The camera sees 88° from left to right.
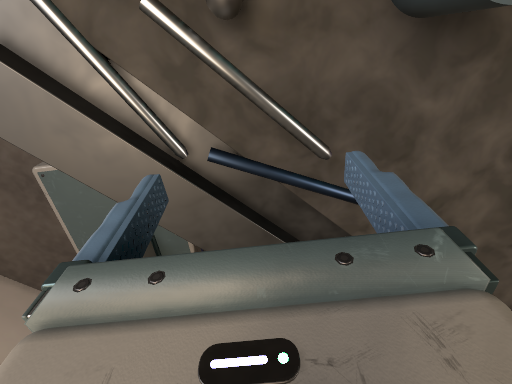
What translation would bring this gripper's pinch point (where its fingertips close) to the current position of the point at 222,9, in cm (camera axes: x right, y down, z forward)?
(-2.4, -13.2, 4.1)

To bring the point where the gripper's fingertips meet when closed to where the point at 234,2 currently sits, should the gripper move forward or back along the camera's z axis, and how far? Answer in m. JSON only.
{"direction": "forward", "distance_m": 0.040}

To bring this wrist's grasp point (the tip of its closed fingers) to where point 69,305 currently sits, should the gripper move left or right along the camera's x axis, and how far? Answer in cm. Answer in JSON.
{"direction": "left", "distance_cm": 4.6}

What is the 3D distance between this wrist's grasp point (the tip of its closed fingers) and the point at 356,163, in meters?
0.060

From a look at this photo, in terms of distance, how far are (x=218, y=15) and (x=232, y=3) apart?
1.8cm

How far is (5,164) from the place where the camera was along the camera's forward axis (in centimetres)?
109.1

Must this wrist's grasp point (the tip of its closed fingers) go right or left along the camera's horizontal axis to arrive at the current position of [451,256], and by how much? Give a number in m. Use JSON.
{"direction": "right", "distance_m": 0.050}

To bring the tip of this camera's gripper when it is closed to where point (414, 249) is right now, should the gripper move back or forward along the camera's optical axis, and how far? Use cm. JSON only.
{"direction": "back", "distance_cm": 9.4}

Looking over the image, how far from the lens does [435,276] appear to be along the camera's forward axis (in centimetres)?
6.2

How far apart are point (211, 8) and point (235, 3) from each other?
2.0 centimetres

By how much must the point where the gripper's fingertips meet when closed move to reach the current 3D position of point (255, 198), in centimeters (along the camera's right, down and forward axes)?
(0.1, 1.7, 16.7)

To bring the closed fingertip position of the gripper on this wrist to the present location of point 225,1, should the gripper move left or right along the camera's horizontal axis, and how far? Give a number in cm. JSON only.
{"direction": "left", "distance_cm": 2.1}

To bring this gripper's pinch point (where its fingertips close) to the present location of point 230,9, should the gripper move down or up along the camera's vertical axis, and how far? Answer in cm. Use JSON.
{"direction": "up", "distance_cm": 13.4}

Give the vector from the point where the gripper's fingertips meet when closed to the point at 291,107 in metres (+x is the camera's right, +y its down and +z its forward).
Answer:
(0.038, -0.078, 0.110)

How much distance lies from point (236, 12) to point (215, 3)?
0.083 ft

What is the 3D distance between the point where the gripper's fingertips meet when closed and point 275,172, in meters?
0.138

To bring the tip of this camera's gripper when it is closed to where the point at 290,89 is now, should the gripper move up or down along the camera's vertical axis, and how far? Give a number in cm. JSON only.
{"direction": "up", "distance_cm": 9.3}

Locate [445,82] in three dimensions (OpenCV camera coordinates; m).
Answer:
(0.192, -0.111, 0.269)

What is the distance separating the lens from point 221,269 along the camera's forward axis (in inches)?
2.82

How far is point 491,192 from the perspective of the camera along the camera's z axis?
334 mm
